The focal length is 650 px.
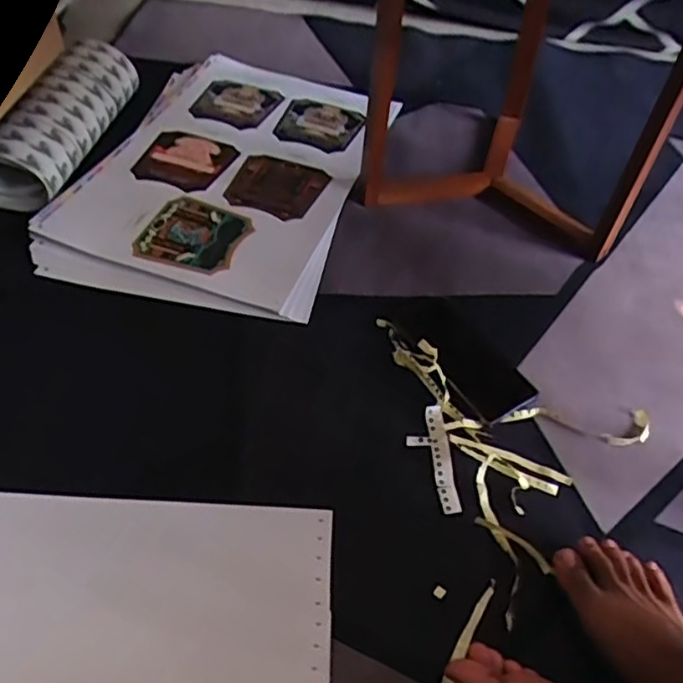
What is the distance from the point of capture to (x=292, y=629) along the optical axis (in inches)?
21.06

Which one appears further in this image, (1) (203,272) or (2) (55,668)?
(1) (203,272)

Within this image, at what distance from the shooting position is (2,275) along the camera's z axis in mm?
782

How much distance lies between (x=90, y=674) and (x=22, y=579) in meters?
0.097

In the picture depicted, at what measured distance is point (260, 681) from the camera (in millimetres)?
509

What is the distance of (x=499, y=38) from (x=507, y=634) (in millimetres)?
1589

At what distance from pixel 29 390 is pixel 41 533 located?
0.161 metres

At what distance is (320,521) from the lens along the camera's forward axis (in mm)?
598

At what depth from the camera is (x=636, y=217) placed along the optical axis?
0.812 metres

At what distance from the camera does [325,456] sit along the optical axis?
62.3 centimetres

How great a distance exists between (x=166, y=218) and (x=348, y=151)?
0.334 m

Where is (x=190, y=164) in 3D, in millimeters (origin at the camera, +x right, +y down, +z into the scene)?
(-226, -265, 978)

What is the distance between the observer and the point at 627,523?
615 mm

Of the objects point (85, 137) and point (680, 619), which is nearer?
point (680, 619)

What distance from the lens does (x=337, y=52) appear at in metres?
1.426

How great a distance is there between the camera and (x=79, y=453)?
64.1 cm

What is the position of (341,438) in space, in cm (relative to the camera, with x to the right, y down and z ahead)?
(0.0, 9.4, 63.4)

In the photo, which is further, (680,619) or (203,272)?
(203,272)

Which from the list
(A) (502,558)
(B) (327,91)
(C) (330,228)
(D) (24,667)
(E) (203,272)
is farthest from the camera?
(B) (327,91)

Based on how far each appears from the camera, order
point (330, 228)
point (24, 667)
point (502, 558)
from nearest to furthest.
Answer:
1. point (24, 667)
2. point (502, 558)
3. point (330, 228)

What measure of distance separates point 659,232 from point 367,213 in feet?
1.285

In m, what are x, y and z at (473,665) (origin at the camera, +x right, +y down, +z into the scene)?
(0.099, 0.244, 0.492)

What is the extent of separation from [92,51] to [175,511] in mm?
827
